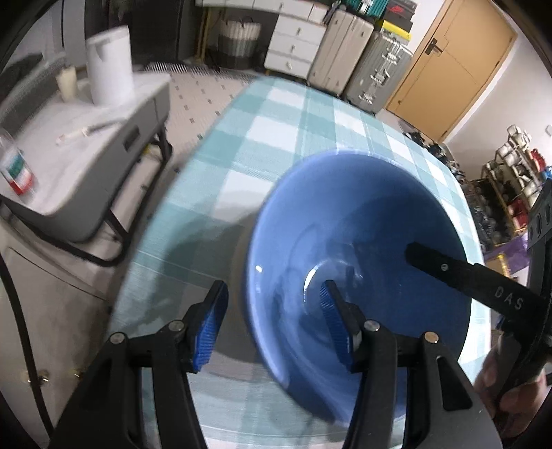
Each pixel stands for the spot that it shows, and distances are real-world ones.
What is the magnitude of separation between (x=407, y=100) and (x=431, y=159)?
179.6 cm

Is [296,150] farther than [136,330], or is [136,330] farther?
[296,150]

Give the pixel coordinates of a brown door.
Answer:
(458, 66)

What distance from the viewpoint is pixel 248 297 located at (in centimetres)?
7.6

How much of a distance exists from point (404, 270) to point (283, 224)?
0.12 metres

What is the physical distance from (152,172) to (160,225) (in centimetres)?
66.6

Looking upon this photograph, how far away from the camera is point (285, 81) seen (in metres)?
0.43

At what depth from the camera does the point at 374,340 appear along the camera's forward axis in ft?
0.21

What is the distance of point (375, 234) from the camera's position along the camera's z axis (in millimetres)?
161

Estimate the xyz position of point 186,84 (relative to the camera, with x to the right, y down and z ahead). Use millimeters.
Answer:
(-589, -977, 1092)

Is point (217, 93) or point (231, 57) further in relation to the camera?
point (231, 57)

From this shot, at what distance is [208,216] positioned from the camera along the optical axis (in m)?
0.22

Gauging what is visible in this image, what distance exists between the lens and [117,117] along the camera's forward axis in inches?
14.39

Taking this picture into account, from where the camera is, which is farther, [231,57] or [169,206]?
[231,57]

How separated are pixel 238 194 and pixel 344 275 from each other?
0.15m

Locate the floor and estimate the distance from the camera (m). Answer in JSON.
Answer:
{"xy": [200, 100], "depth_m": 1.017}

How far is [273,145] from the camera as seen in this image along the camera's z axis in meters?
0.30

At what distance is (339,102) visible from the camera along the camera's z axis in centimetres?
44.8

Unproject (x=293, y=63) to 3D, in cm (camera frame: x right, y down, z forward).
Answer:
(14.0, -123.3, 121.3)
